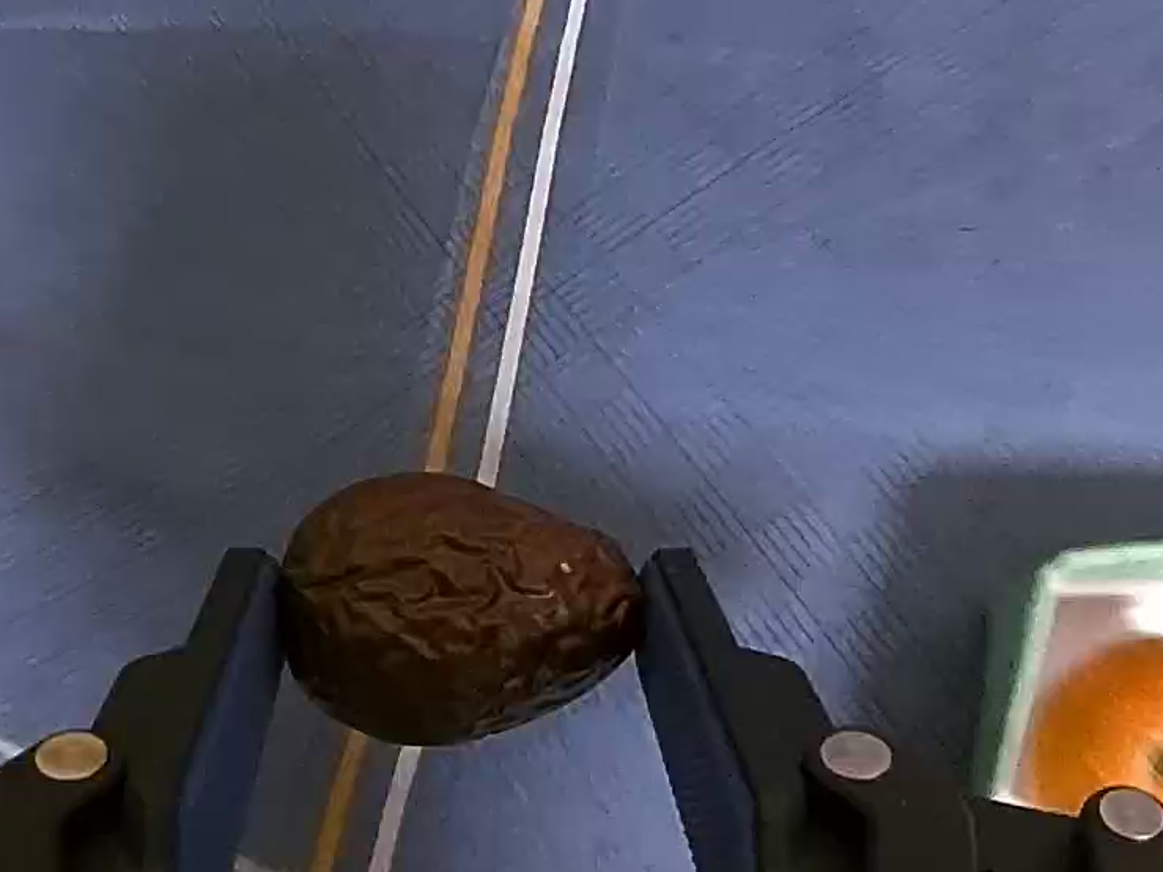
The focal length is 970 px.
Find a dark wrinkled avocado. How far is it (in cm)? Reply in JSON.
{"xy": [457, 628], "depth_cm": 10.6}
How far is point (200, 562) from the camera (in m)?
0.17
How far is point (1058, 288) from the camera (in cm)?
14.8
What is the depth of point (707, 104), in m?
0.18
